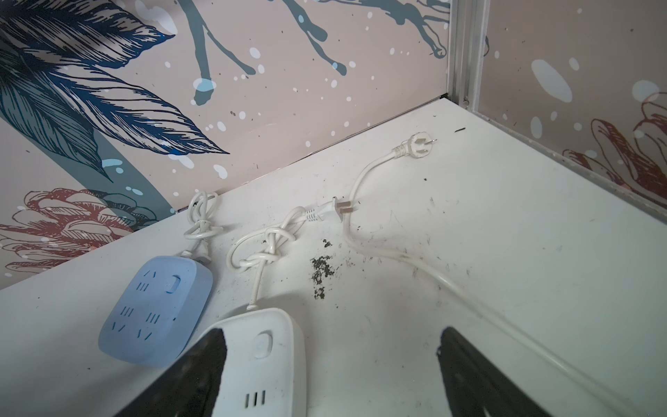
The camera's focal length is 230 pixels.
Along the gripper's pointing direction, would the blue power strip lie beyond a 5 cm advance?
yes

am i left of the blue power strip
no

